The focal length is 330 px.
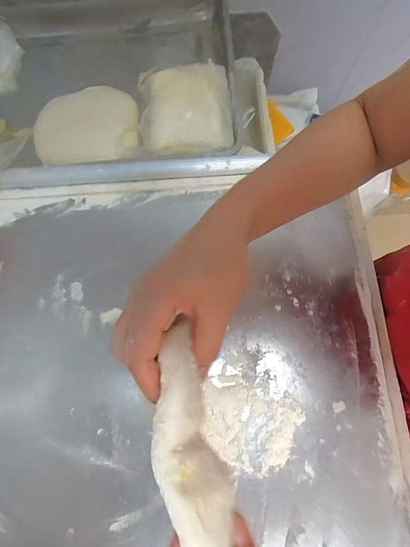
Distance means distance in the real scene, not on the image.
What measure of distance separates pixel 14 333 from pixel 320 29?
1.006m

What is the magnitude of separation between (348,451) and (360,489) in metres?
0.052

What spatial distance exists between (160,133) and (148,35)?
0.285m

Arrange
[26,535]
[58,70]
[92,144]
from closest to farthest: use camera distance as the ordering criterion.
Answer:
[26,535] < [92,144] < [58,70]

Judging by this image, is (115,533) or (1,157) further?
(1,157)

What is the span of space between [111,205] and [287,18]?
68.6 cm

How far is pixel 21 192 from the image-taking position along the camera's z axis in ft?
1.753

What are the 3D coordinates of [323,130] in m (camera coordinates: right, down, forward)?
(0.111, -0.132, 0.305)

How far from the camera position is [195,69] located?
0.623 metres

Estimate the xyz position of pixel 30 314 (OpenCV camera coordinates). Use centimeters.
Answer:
(-26.2, 6.2, 49.5)

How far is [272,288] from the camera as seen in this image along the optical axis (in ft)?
1.700

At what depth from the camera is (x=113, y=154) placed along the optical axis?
0.602m

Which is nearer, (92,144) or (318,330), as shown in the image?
(318,330)

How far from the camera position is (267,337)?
501mm

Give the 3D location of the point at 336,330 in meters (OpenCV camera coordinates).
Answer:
(0.201, 0.088, 0.504)

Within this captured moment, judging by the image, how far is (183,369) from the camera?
8.02 inches

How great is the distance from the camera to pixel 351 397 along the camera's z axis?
481mm

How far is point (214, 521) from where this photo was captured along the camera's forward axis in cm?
17.4

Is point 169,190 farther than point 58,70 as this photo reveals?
No

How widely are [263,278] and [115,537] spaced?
410mm

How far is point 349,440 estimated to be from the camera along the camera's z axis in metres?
0.464

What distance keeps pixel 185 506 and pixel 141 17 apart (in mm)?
839

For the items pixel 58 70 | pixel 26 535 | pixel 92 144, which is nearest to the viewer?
pixel 26 535
